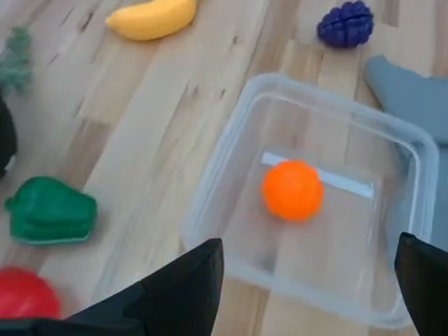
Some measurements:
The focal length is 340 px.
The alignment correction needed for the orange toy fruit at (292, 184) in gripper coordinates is 0.3 cm to the right and 3.3 cm down.
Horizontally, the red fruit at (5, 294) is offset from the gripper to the left.
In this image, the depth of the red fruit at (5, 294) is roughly 20.4 cm.
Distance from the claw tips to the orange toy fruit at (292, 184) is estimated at 17.2 cm.
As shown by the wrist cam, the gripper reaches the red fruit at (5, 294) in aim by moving down.
